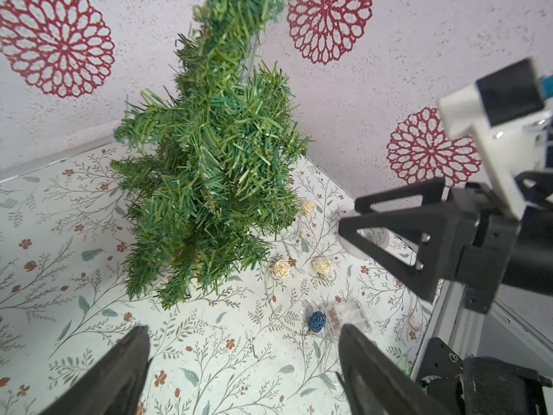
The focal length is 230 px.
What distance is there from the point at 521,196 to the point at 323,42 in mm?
557

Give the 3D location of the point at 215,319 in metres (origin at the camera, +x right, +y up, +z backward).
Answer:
(-0.100, -0.168, -0.366)

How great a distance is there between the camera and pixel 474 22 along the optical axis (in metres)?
0.422

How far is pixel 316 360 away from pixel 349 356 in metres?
0.346

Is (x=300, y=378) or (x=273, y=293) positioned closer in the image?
(x=300, y=378)

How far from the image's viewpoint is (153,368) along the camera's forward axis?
1.005 feet

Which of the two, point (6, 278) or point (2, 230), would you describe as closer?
point (6, 278)

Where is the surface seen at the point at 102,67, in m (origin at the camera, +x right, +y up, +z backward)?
(-0.335, 0.251, -0.405)

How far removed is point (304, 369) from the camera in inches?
14.63

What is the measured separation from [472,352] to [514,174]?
1.572ft

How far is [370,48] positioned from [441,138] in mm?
233

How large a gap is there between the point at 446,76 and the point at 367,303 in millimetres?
426

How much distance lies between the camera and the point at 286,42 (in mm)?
638

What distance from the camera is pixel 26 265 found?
12.29 inches

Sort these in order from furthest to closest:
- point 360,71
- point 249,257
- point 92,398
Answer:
point 360,71 > point 249,257 > point 92,398

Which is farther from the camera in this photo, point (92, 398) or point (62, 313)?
point (62, 313)

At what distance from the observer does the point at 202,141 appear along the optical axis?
211 millimetres

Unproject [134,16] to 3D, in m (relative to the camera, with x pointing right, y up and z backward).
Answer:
(-0.260, 0.329, -0.393)

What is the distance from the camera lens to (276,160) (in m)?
0.219

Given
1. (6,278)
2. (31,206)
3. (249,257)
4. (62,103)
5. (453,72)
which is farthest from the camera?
(453,72)

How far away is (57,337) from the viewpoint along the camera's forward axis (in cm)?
28.5

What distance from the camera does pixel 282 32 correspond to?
62.8 cm

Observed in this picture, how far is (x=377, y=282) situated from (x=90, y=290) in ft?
1.716
